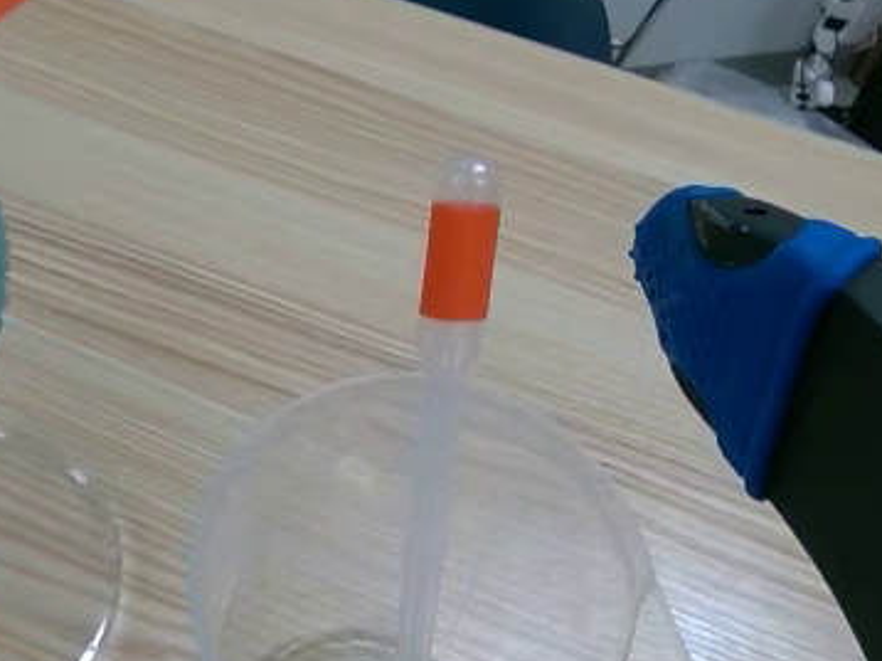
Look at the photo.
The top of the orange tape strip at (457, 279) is 0.126 m above the table.
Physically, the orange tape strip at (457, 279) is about 0.021 m in length.
